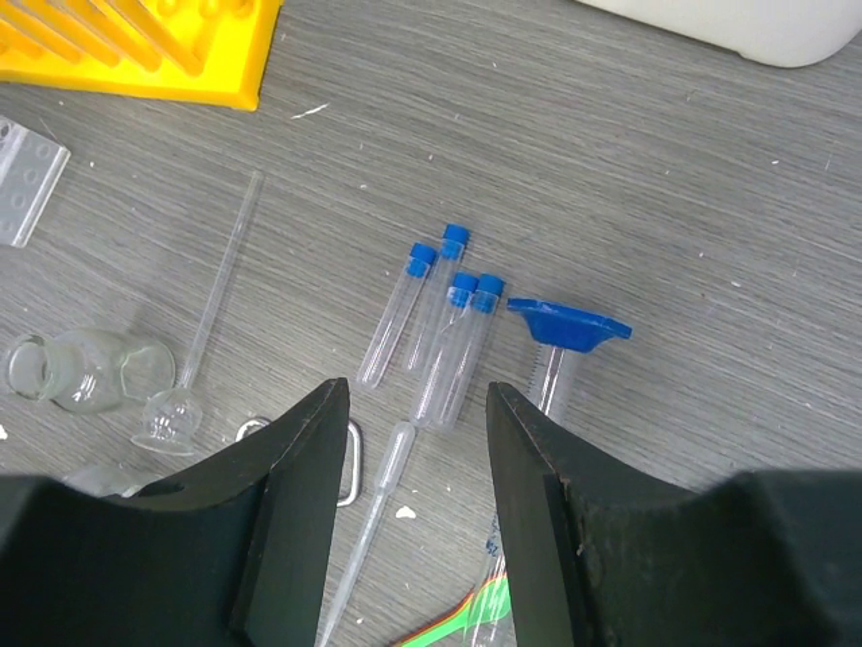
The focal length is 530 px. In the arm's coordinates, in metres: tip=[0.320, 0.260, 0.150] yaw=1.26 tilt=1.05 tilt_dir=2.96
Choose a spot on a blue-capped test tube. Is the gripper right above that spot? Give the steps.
Blue-capped test tube: pixel (402, 299)
Where the gripper would land: (476, 404)
Gap right in the image: about -0.040 m
Gap up in the image: about 0.058 m
Image right, in the arm's axes = (cos(yaw), sin(yaw)) = (cos(1.26), sin(1.26)) = (0.306, 0.952)
Image up, in the arm's axes = (-sin(yaw), cos(yaw)) = (-0.952, 0.306)
Move = gap right * image right + gap up * image up = -0.040 * (0.306, 0.952) + 0.058 * (-0.952, 0.306) = (-0.067, -0.020) m
Goal = tip + move = (0.320, 0.260) + (-0.067, -0.020) = (0.253, 0.240) m
Distance to move = sqrt((-0.067)^2 + (-0.020)^2) = 0.070 m
Lined up (within 0.02 m)? 0.070 >= 0.02, so no
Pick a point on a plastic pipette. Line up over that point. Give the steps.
Plastic pipette: pixel (402, 437)
Where the gripper would land: (476, 404)
Gap right in the image: about -0.040 m
Gap up in the image: about -0.017 m
Image right, in the arm's axes = (cos(yaw), sin(yaw)) = (cos(1.26), sin(1.26)) = (0.306, 0.952)
Image up, in the arm's axes = (-sin(yaw), cos(yaw)) = (-0.952, 0.306)
Move = gap right * image right + gap up * image up = -0.040 * (0.306, 0.952) + (-0.017) * (-0.952, 0.306) = (0.004, -0.043) m
Goal = tip + move = (0.320, 0.260) + (0.004, -0.043) = (0.324, 0.217) m
Distance to move = sqrt(0.004^2 + (-0.043)^2) = 0.043 m
Lined up before the move (within 0.02 m)? 0.043 >= 0.02, so no
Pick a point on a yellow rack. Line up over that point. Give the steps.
Yellow rack: pixel (181, 50)
Where the gripper would land: (476, 404)
Gap right in the image: about -0.164 m
Gap up in the image: about 0.206 m
Image right, in the arm's axes = (cos(yaw), sin(yaw)) = (cos(1.26), sin(1.26)) = (0.306, 0.952)
Image up, in the arm's axes = (-sin(yaw), cos(yaw)) = (-0.952, 0.306)
Move = gap right * image right + gap up * image up = -0.164 * (0.306, 0.952) + 0.206 * (-0.952, 0.306) = (-0.246, -0.093) m
Goal = tip + move = (0.320, 0.260) + (-0.246, -0.093) = (0.074, 0.167) m
Distance to move = sqrt((-0.246)^2 + (-0.093)^2) = 0.263 m
Lined up before the move (within 0.02 m)? 0.263 >= 0.02, so no
